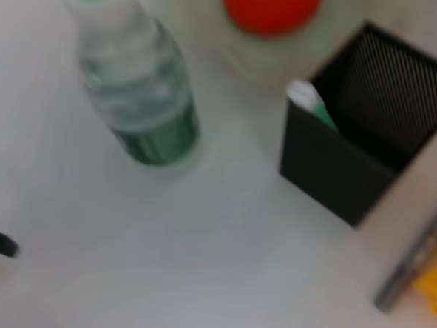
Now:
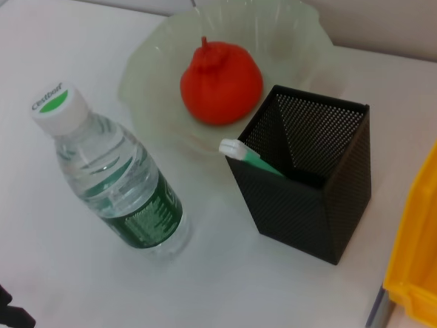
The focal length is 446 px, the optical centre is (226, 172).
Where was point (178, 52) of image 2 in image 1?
out of view
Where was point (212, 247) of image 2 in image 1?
[222, 176]
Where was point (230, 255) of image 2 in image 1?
[241, 189]
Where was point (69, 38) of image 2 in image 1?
out of view
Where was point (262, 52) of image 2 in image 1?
out of view
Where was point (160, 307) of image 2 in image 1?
[155, 229]
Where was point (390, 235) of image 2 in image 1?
[419, 210]
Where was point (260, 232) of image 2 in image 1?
[280, 173]
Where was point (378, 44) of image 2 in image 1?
out of view
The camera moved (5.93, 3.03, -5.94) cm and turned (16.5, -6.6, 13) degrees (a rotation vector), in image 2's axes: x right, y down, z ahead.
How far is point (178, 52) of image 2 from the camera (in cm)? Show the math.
Match in image 1: out of view, so can't triangulate
Depth ≈ 50.3 cm
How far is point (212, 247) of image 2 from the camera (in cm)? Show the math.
Match in image 1: (222, 176)
Lens distortion: small
Corrected for the turn = (222, 176) rotated by (-16.5, 6.6, -13) degrees = (291, 303)
Parallax in x = 291 - 212 = 79 px
Pixels from centre = 291 - 226 = 65 px
Depth = (focal length · move right - pixels from centre · move ahead) / parallax = (446 · 5.93 - 65 · (-5.94)) / 79 = (2644.78 - (-386.1)) / 79 = 3030.88 / 79 = 38.4 cm
